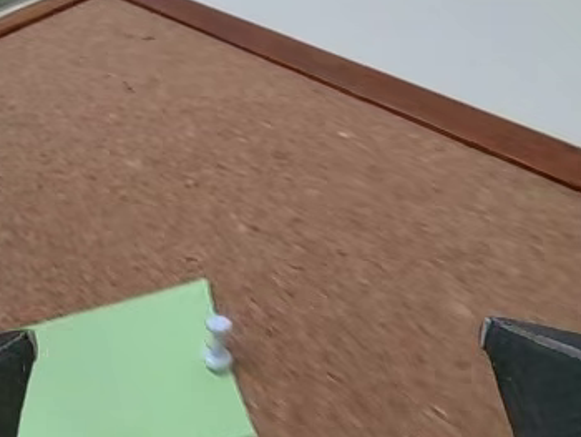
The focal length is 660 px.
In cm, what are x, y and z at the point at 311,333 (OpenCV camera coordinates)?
(0.5, 2.9, 16.7)

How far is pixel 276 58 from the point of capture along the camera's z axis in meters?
0.277

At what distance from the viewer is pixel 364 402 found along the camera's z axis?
152mm

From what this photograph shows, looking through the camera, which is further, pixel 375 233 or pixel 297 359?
pixel 375 233

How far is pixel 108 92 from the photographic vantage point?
26.6cm

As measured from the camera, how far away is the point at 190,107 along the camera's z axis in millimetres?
254

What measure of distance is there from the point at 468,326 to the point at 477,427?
29 millimetres

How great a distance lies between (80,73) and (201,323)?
0.515 ft

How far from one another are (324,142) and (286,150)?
0.045 ft

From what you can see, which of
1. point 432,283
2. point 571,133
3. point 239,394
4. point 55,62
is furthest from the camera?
point 55,62

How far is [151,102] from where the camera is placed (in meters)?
0.258

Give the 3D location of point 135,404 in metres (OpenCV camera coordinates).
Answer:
(-0.037, 0.045, 0.151)

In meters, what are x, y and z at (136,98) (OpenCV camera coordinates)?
(-0.061, -0.048, 0.261)

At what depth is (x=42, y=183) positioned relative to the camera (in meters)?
0.220

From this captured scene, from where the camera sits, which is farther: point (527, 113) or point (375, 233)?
point (527, 113)

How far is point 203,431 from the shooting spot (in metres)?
0.146

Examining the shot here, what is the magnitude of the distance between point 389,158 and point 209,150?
6.1cm

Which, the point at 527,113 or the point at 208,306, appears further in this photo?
the point at 527,113

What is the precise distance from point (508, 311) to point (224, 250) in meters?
0.078

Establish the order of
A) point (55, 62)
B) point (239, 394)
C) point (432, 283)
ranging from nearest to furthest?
1. point (239, 394)
2. point (432, 283)
3. point (55, 62)

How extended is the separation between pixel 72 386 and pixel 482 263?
0.114 meters

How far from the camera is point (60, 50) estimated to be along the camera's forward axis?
29.8 centimetres

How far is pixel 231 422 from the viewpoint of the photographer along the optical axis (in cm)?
14.7
